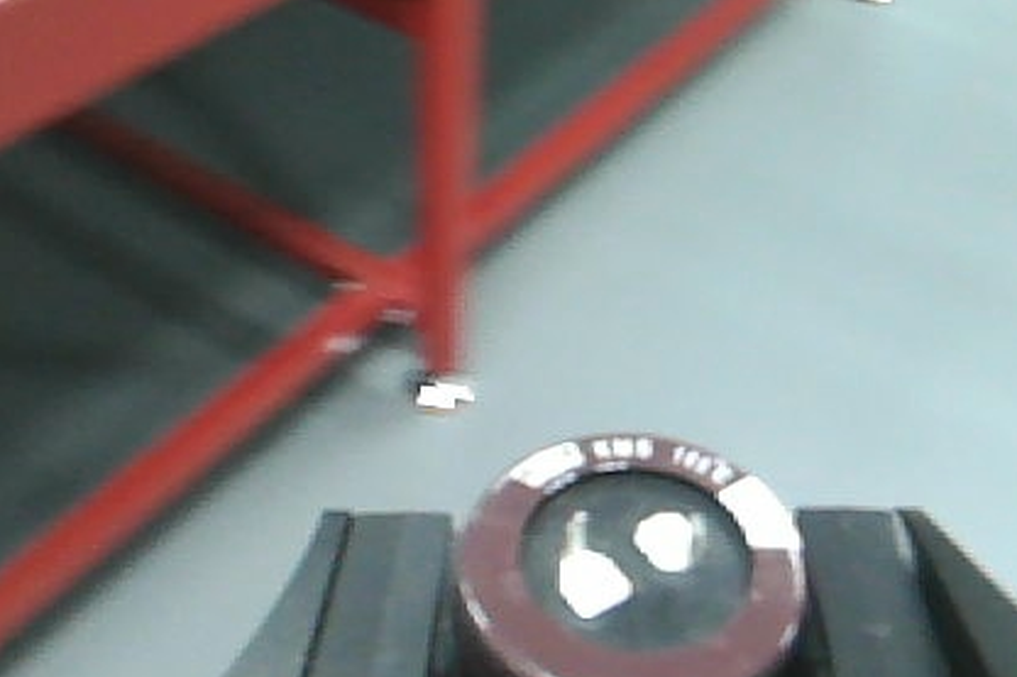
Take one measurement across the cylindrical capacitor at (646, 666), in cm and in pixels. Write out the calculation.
True span ≈ 2.7 cm
Edges: (465, 666), (778, 666)
Span in the image = 778 - 465 = 313 px
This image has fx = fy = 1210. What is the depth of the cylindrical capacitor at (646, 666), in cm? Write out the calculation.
Distance from the camera = focal length · true span / span in the image = 1210 · 2.7 / 313 = 10.4 cm
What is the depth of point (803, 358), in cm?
167.0
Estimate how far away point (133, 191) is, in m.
1.711
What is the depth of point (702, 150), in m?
1.956
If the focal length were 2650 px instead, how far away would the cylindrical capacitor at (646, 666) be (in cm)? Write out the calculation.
Distance from the camera = focal length · true span / span in the image = 2650 · 2.7 / 313 = 22.9 cm
